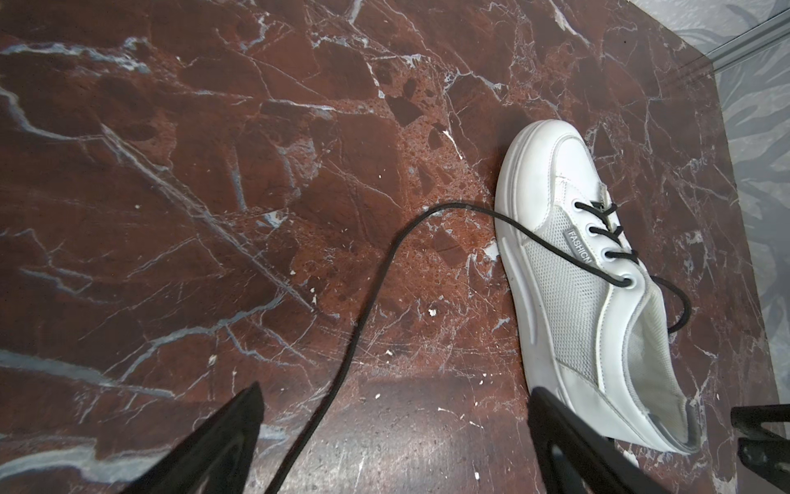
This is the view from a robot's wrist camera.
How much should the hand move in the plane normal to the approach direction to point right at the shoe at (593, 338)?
right 13.7 centimetres, down 4.8 centimetres

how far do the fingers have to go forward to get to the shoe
7.8 centimetres

